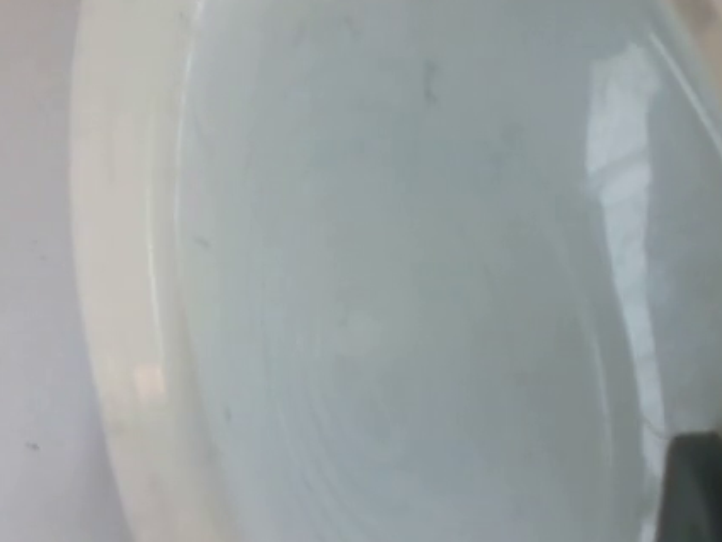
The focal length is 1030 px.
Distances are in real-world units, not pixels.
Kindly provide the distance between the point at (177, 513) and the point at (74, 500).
About 19.5 cm.
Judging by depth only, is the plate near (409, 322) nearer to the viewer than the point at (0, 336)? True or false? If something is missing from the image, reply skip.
True.
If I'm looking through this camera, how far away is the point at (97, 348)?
About 24.0 cm.
